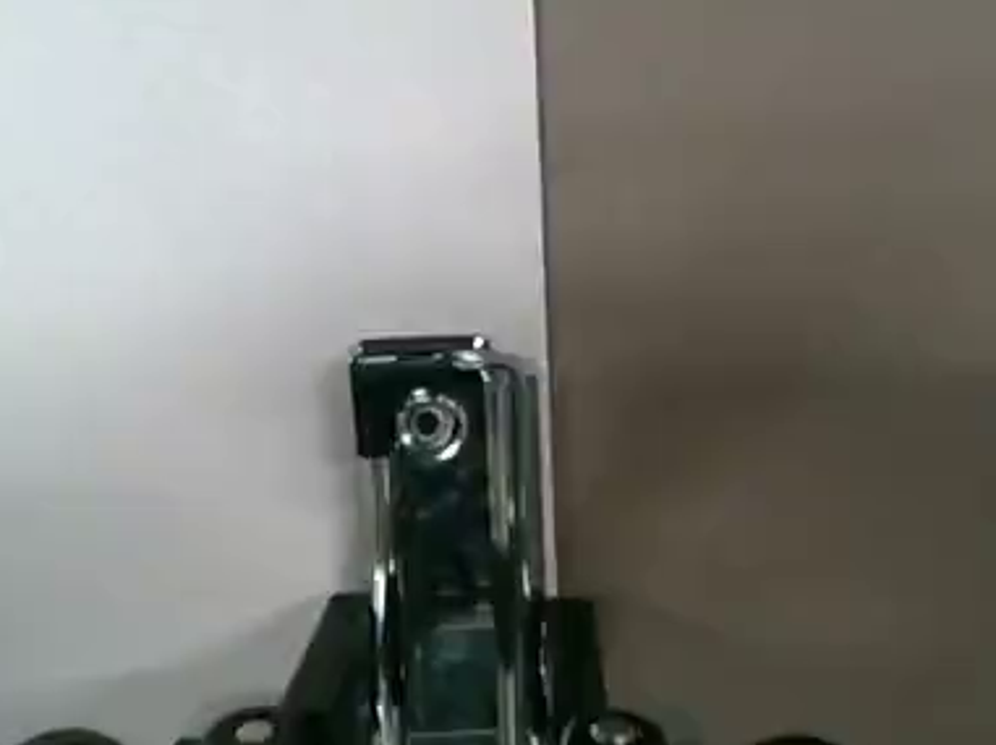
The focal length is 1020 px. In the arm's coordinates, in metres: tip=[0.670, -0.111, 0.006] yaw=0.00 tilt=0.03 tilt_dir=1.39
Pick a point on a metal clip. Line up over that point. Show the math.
Metal clip: at (450, 529)
Where the gripper would land: (465, 651)
Error right in the image ≈ -0.001 m
Error up in the image ≈ 0.023 m
Image right, in the arm's axes = (cos(yaw), sin(yaw)) = (cos(0.00), sin(0.00)) = (1.000, 0.000)
Image up, in the arm's axes = (-sin(yaw), cos(yaw)) = (0.000, 1.000)
Move = error right · image right + error up · image up = -0.001 · (1.000, 0.000) + 0.023 · (0.000, 1.000) = (-0.001, 0.023) m
Goal = tip + move = (0.670, -0.111) + (-0.001, 0.023) = (0.669, -0.088) m
Distance to move = √((-0.001)² + 0.023²) = 0.023 m
Lined up to begin with (within 0.02 m)? 0.023 ≥ 0.02, so no
